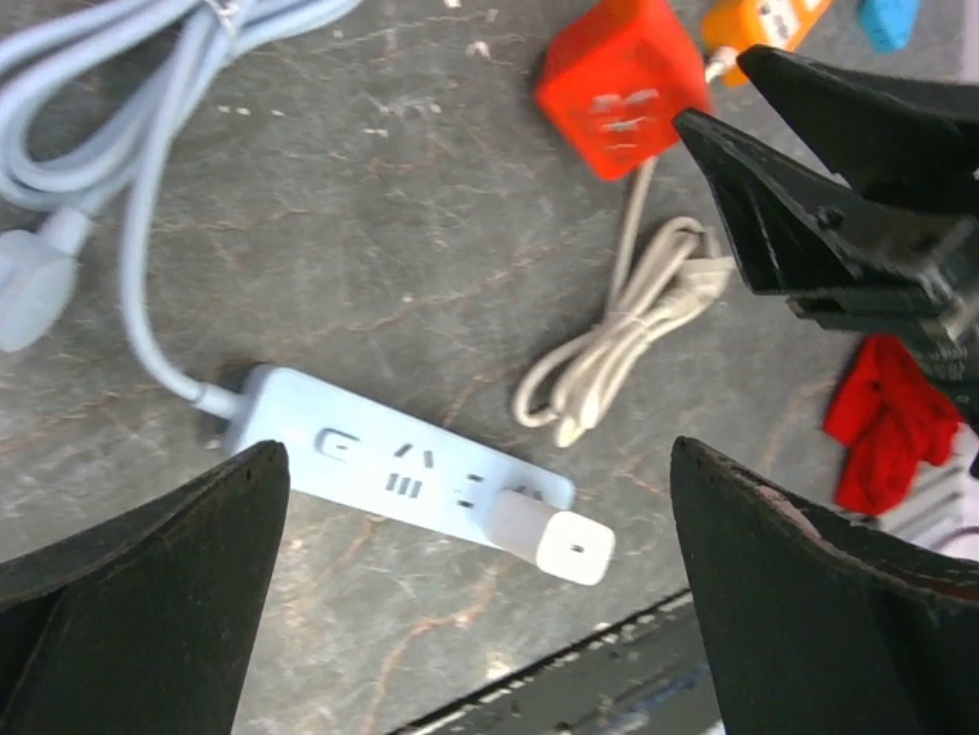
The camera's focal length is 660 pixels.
Prompt: After a horizontal flip of the picture, which one should I tell a viewer is the leftmost, the white power strip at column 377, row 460 or the white plug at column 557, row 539?
Response: the white plug

Prompt: In a NumPy image array indexed as img[row, col] with row 0 at the top, is the row index of the white plug larger than that of the red plastic cube socket?
Response: yes

Prompt: With image x growing to the right, if the target is the white plug and the gripper is at the white power strip, is the error (target x minus gripper x) negative or positive?
Response: positive

Prompt: If a horizontal line swept down the image from its top edge, which would it touch first, the white power strip or the red plastic cube socket?
Response: the red plastic cube socket

Prompt: If the red plastic cube socket switched sides relative to the gripper, would it end up on the camera's left?
Response: yes

Prompt: Which direction in the picture, left or right, would the red plastic cube socket travel if it were pushed directly toward the gripper?
Response: left

